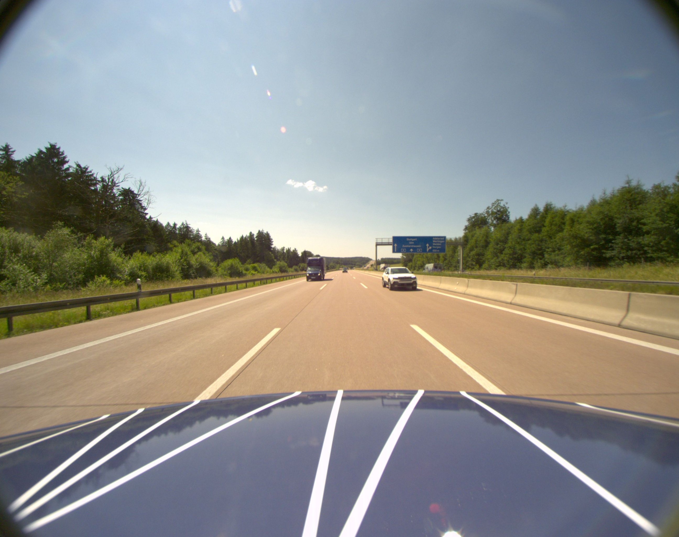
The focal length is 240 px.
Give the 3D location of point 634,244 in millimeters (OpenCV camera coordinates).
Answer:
(35335, -3215, 28677)

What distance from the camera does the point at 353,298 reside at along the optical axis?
42.0 feet

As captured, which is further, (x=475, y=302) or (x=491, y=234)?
(x=491, y=234)

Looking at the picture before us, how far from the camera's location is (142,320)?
28.2ft

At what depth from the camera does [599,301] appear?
6085 mm

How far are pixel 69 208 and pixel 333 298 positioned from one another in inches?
2054

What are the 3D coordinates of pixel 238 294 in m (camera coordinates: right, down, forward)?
(-7.35, 1.64, 17.14)

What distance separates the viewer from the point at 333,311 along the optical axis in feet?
29.9

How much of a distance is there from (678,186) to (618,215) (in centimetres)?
560

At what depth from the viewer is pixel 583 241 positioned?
1327 inches

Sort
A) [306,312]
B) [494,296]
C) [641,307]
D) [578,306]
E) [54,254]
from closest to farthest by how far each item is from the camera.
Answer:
[641,307], [578,306], [306,312], [494,296], [54,254]

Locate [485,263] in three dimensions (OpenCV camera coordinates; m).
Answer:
(39.89, -2.12, 65.62)

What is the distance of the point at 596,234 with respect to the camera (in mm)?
33163

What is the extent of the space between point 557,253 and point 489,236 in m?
28.6

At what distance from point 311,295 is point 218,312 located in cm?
615

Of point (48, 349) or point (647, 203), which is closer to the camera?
point (48, 349)

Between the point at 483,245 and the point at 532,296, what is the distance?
226ft

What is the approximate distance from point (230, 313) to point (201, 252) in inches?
1857

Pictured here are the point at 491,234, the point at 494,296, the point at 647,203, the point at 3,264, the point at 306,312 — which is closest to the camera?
the point at 306,312

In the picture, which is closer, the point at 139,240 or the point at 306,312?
the point at 306,312

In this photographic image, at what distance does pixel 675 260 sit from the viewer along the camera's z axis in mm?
24757

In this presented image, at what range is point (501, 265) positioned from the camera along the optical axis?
5375 centimetres

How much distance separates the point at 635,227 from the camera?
29152mm
